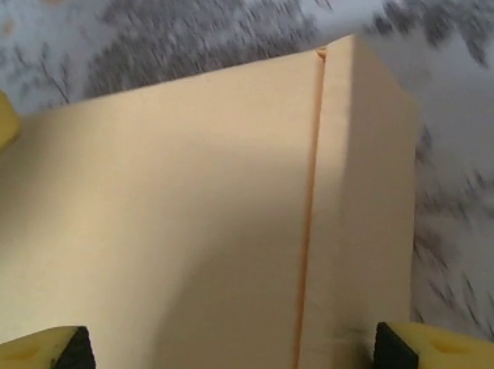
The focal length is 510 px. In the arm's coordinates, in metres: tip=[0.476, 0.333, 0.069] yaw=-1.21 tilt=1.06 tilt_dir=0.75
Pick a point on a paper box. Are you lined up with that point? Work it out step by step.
Paper box: pixel (216, 220)
Where the gripper would land if lowered straight down: (245, 351)
Gap right in the picture ≈ -0.004 m
Gap up in the picture ≈ 0.027 m
Picture right, in the arm's axes = (cos(yaw), sin(yaw)) = (cos(-1.21), sin(-1.21)) = (0.353, -0.936)
Picture up, in the arm's axes = (-sin(yaw), cos(yaw)) = (0.936, 0.353)
Move = gap right × picture right + gap up × picture up = -0.004 × (0.353, -0.936) + 0.027 × (0.936, 0.353) = (0.024, 0.013) m
New position = tip + move = (0.476, 0.333) + (0.024, 0.013) = (0.500, 0.346) m
Length of the move = √(0.024² + 0.013²) = 0.027 m
Lined up (within 0.02 m)? 0.027 ≥ 0.02, so no
